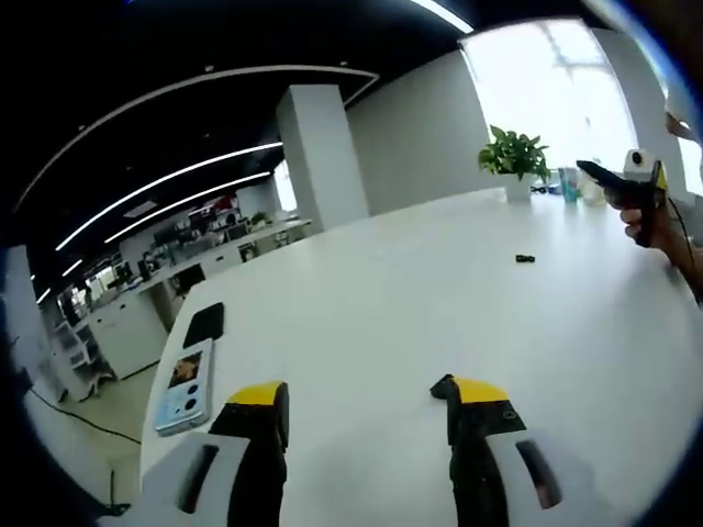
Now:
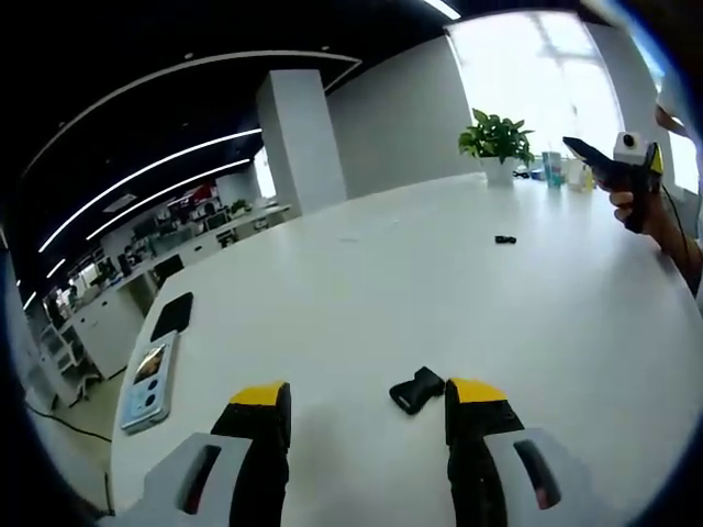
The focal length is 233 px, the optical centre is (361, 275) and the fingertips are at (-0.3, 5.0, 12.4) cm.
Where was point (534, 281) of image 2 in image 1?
[550, 296]
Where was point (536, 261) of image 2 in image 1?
[553, 278]
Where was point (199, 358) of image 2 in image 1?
[235, 365]
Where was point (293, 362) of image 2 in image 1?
[320, 370]
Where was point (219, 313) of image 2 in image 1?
[255, 324]
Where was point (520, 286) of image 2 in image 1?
[537, 300]
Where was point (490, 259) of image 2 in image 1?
[509, 276]
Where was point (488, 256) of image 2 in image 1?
[507, 272]
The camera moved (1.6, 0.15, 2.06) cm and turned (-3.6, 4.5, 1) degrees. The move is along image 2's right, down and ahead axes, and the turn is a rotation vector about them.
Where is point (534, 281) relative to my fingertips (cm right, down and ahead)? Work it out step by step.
In image 1: (550, 296)
Lens distortion: too large to triangulate
Depth ≈ 18.5 cm
Right of the camera ≈ 17.2 cm
Down from the camera ≈ 0.6 cm
From the fingertips = (right, down, depth) − fingertips = (17.2, 0.6, 18.5) − (-0.3, 5.0, 12.4) = (17.5, -4.4, 6.1) cm
Between the fingers? no
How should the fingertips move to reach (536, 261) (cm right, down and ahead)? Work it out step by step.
In image 1: (553, 278)
Lens distortion: too large to triangulate
Depth ≈ 21.7 cm
Right of the camera ≈ 20.7 cm
Down from the camera ≈ -1.7 cm
From the fingertips = (right, down, depth) − fingertips = (20.7, -1.7, 21.7) − (-0.3, 5.0, 12.4) = (21.0, -6.7, 9.3) cm
Between the fingers? no
